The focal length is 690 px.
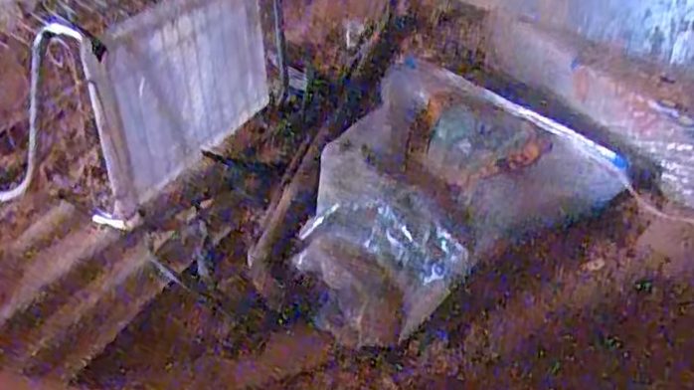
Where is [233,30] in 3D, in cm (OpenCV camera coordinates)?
(-15.7, -22.6, 94.6)

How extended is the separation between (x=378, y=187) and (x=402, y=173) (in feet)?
0.144

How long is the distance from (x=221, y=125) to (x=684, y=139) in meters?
0.563

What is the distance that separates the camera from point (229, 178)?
843 millimetres

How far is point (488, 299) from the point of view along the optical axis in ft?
2.197

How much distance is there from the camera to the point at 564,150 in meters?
0.771

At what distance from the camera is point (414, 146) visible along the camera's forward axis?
2.723 ft

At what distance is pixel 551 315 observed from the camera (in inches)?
26.30

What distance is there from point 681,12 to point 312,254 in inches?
18.65

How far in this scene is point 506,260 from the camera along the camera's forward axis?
68.3cm

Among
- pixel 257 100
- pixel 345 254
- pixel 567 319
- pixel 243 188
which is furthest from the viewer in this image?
pixel 257 100

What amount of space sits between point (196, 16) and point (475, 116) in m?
0.367

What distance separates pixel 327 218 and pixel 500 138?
0.721 feet

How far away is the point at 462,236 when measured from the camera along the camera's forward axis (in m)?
0.686

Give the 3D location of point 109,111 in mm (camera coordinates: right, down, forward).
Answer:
(-259, -91, 751)

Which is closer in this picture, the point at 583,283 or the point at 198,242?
the point at 583,283

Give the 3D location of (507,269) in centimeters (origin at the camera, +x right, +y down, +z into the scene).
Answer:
(15.8, 7.3, 67.5)

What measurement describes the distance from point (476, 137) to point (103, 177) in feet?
1.440

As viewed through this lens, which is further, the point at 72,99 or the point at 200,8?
the point at 200,8

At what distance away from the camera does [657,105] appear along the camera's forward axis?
75.0 centimetres

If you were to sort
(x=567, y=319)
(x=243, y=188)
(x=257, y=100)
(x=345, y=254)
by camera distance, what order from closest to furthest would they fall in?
(x=567, y=319)
(x=345, y=254)
(x=243, y=188)
(x=257, y=100)

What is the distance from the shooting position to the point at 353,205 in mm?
755

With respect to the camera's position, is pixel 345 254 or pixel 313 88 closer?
pixel 345 254
